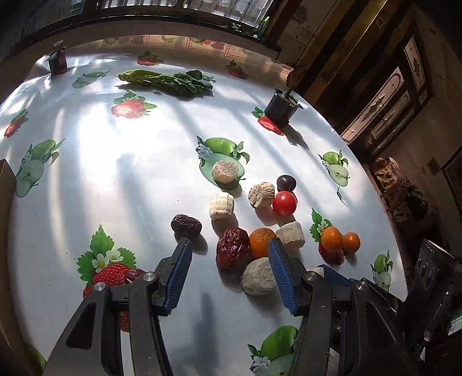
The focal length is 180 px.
### Can I get the width of the beige chunk at (222, 204), in centimetres? Roughly is fine.
2 cm.

### Give me the range from the camera to the smaller dark date at (186, 226). In centimetres, please. Roughly is fine.
14 cm.

### What depth would a depth sensor at the camera report for the beige chunk at (222, 204), in centimetres? Roughly is fine.
16 cm.

### Let me check the distance from the beige chunk at (222, 204) to the smaller dark date at (186, 226). In centimetres, please. Roughly is fine.
4 cm.

